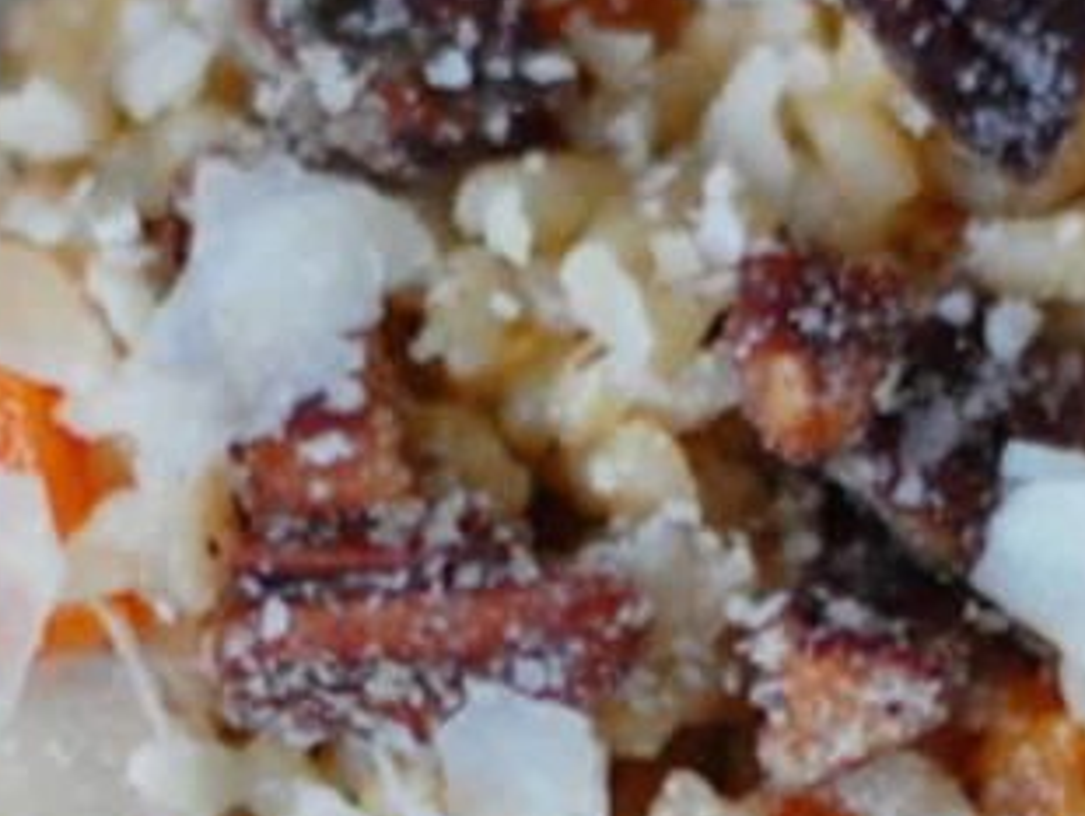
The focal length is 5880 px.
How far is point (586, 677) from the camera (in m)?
0.325
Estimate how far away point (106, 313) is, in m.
0.335
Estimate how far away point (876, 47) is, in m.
0.333
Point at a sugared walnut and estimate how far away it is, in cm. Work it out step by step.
Position in the image: (421, 639)
Edges: (215, 667), (649, 611)
Size in the image = sqrt((649 - 215)^2 + (667 - 611)^2) = 438 px
Real size ≈ 2.4 cm
Distance = focal length * real size / size in the image = 5880 * 2.4 / 438 = 32.2 cm
